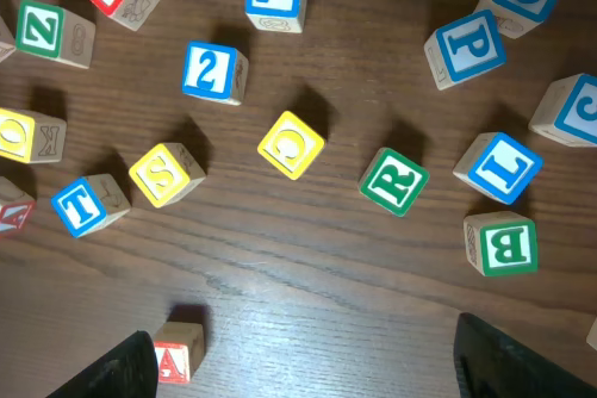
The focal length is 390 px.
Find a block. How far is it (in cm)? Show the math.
Pixel: (499, 166)
Endpoints: (481, 192), (515, 141)
Span in the image = √((515 - 481)² + (192 - 141)²) = 61 px
Actual span ≈ 3.2 cm
Depth = focal length × actual span / span in the image = 390 × 3.2 / 61 = 20.5 cm
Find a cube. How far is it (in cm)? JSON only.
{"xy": [465, 51], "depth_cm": 20.4}
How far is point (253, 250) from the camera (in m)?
0.269
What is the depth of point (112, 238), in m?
0.281
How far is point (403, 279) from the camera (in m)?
0.259
